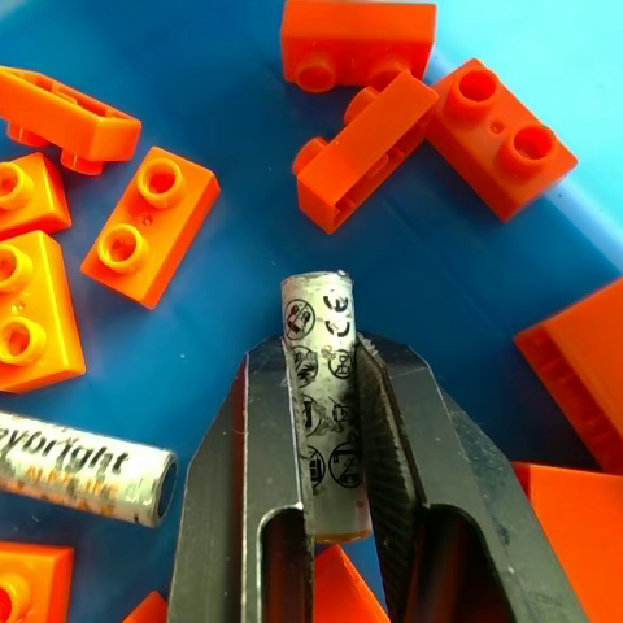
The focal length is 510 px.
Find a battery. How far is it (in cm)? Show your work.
Position in the image: (321, 403)
Edge pixels: (315, 273), (337, 541)
Apparent size = √((337 − 315)² + (541 − 273)²) = 269 px
Physical size ≈ 4.6 cm
Depth = focal length × physical size ÷ apparent size = 510 × 4.6 ÷ 269 = 8.7 cm
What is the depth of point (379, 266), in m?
0.108
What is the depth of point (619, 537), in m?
0.080
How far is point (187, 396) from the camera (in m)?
0.106
